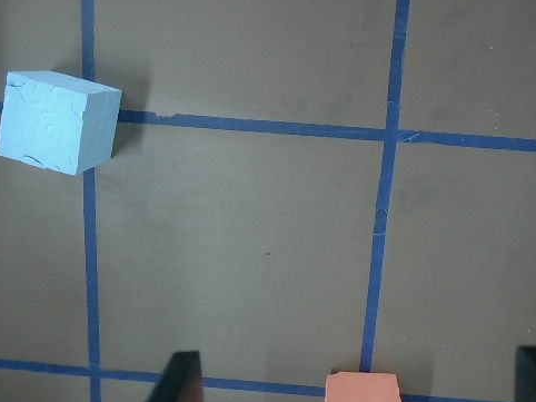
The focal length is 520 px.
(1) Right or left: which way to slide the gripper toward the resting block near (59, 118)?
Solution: Left
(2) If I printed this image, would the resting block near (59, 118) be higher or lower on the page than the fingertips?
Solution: Higher
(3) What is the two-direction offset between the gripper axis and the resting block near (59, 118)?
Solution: 19.4cm to the left, 7.6cm up
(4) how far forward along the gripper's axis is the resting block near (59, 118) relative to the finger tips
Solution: 20.8cm
